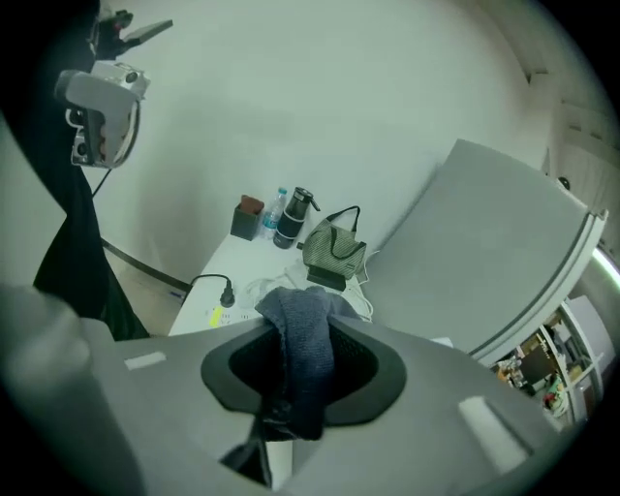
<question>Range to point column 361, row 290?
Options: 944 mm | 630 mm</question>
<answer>630 mm</answer>
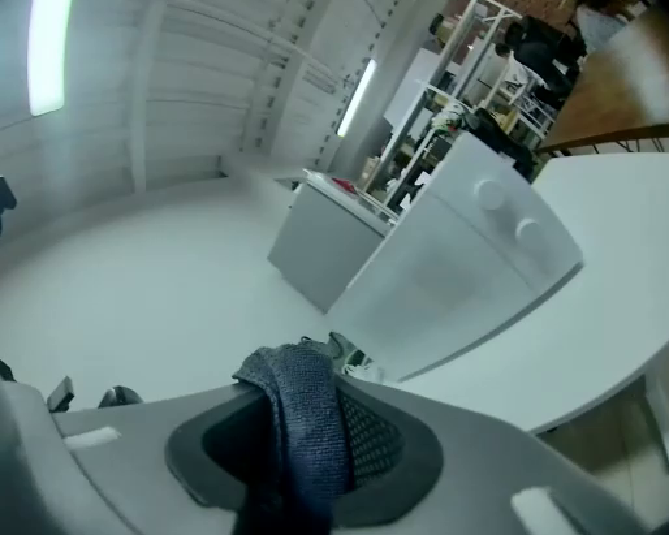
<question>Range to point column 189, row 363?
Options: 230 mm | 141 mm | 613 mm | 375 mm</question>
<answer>613 mm</answer>
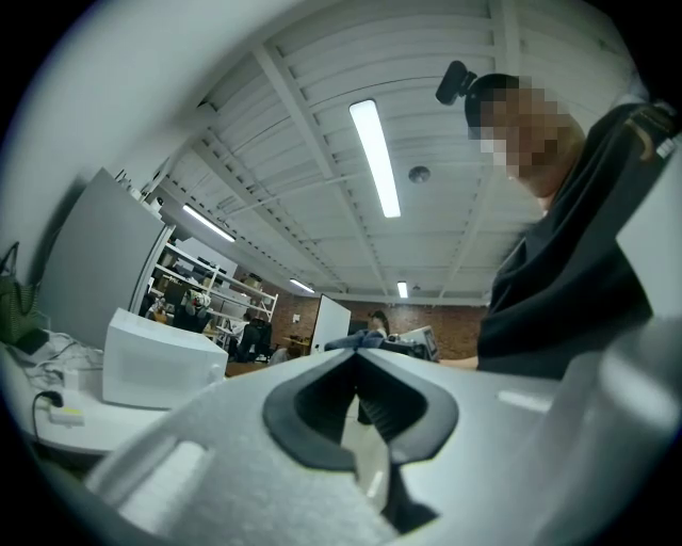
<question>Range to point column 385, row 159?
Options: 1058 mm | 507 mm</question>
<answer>1058 mm</answer>
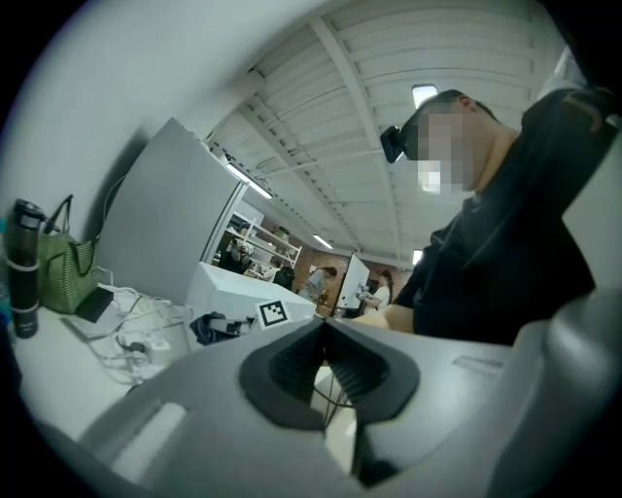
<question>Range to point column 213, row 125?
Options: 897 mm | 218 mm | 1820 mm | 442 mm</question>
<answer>897 mm</answer>
